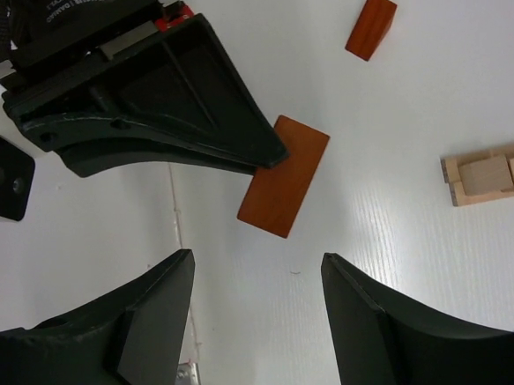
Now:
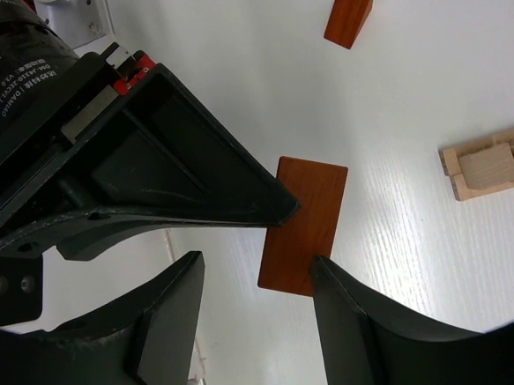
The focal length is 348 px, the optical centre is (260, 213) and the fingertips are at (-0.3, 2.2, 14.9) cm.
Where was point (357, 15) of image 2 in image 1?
[378, 30]
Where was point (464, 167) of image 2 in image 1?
[463, 175]
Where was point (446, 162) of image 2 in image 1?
[447, 170]
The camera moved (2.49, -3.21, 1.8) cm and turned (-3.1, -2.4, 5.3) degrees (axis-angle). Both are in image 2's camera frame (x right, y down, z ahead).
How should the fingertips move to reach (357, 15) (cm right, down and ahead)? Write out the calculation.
In image 1: (378, 30)
Lens distortion: small
With the camera's turn undone = (378, 30) rotated by (3.1, 2.4, -5.3) degrees = (379, -9)
Parallax in y = -9 - 15 = -24 px
Pixels from centre = -9 - 213 = -222 px
Depth = (focal length * move down - pixels from centre * move ahead) / parallax = (348 * (-3.21) - (-222) * 1.8) / (-24) = (-1117.08 - (-399.6)) / (-24) = -717.48 / (-24) = 29.9 cm
Right of the camera ~ 8.5 cm
Down from the camera ~ -17.2 cm
From the fingertips = (right, down, depth) - fingertips = (8.5, -17.2, 29.9) - (-0.3, 2.2, 14.9) = (8.8, -19.4, 15.0) cm
If I closed now, would that point be between the fingertips? no
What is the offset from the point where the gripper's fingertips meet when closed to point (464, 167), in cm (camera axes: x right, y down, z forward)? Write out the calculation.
In image 1: (463, 175)
Lens distortion: small
With the camera's turn undone = (463, 175) rotated by (3.1, 2.4, -5.3) degrees = (480, 135)
Parallax in y = 135 - 167 = -32 px
Pixels from centre = 135 - 213 = -78 px
Depth = (focal length * move down - pixels from centre * move ahead) / parallax = (348 * (-3.21) - (-78) * 1.8) / (-32) = (-1117.08 - (-140.4)) / (-32) = -976.68 / (-32) = 30.5 cm
Right of the camera ~ 18.0 cm
Down from the camera ~ -4.0 cm
From the fingertips = (right, down, depth) - fingertips = (18.0, -4.0, 30.5) - (-0.3, 2.2, 14.9) = (18.3, -6.2, 15.6) cm
If I closed now, would that point be between the fingertips? no
